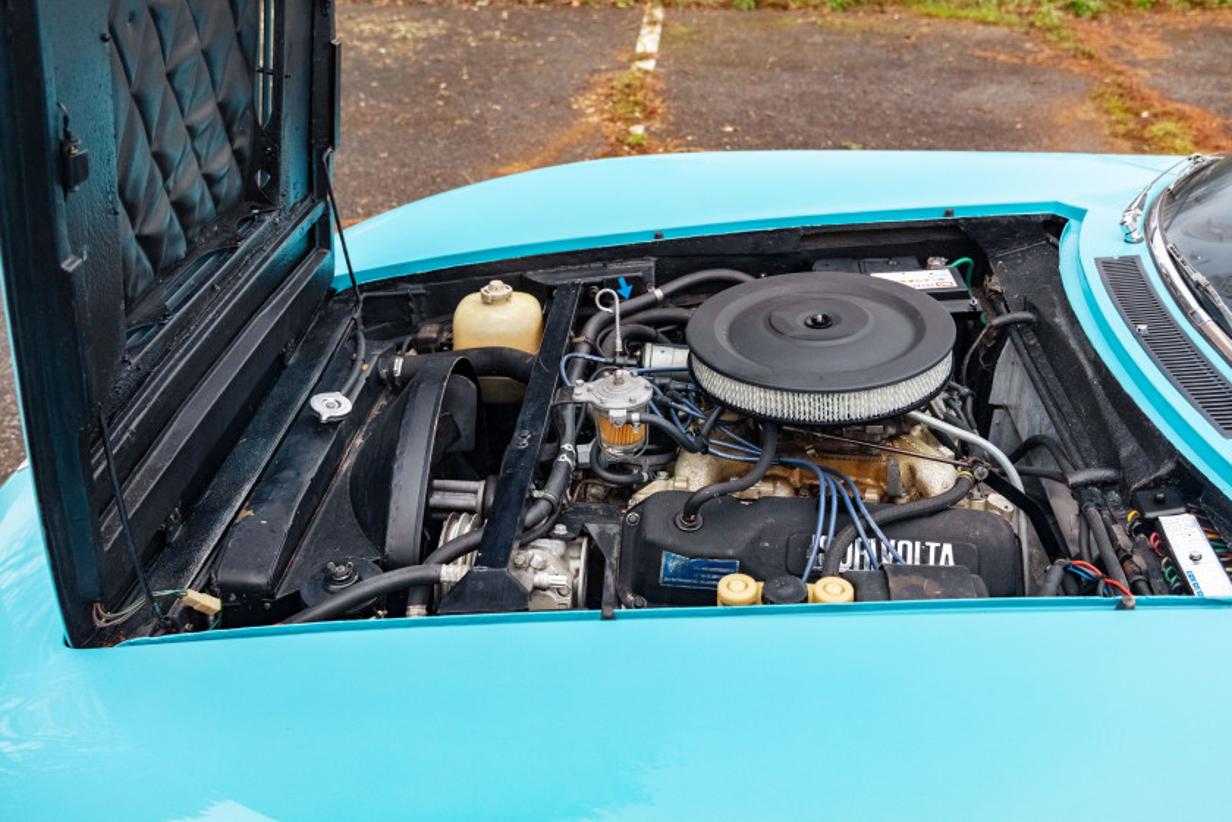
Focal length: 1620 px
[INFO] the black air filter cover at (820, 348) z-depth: 2.08m
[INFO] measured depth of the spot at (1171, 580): 1.91m
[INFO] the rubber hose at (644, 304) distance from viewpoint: 2.43m
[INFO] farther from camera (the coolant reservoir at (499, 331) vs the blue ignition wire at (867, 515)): the coolant reservoir
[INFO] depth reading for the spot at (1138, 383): 2.07m
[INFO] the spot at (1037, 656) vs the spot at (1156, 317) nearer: the spot at (1037, 656)
